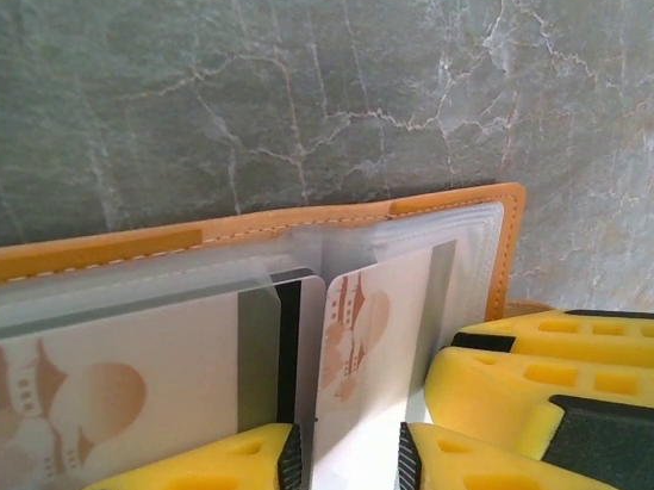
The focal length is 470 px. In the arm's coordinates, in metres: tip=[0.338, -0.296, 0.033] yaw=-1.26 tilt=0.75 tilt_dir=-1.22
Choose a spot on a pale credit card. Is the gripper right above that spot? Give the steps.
Pale credit card: at (361, 329)
Where the gripper would land: (332, 430)
Offset right in the picture ≈ 0.010 m
Offset up in the picture ≈ 0.020 m
Picture right, in the arm's axes = (cos(yaw), sin(yaw)) = (cos(-1.26), sin(-1.26)) = (0.306, -0.952)
Picture up, in the arm's axes = (-sin(yaw), cos(yaw)) = (0.952, 0.306)
Move = offset right · picture right + offset up · picture up = 0.010 · (0.306, -0.952) + 0.020 · (0.952, 0.306) = (0.022, -0.003) m
Target = tip + move = (0.338, -0.296) + (0.022, -0.003) = (0.360, -0.299) m
Distance to move = √(0.022² + (-0.003)²) = 0.022 m
Lined up (within 0.02 m)? 0.022 ≥ 0.02, so no
